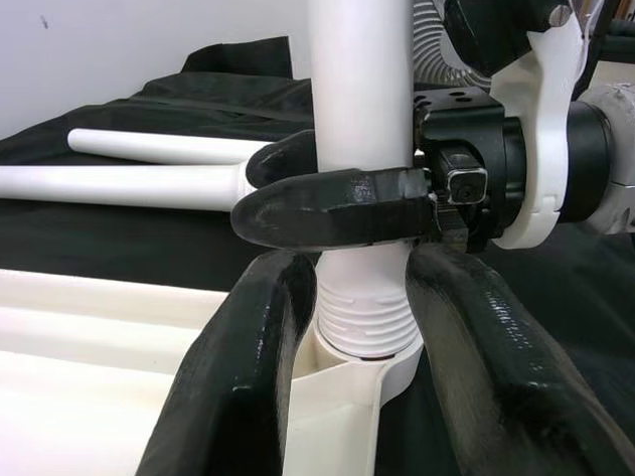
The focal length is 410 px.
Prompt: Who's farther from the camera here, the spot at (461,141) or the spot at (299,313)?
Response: The spot at (461,141)

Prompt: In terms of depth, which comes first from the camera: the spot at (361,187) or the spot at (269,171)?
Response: The spot at (361,187)

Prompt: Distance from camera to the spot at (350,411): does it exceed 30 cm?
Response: No

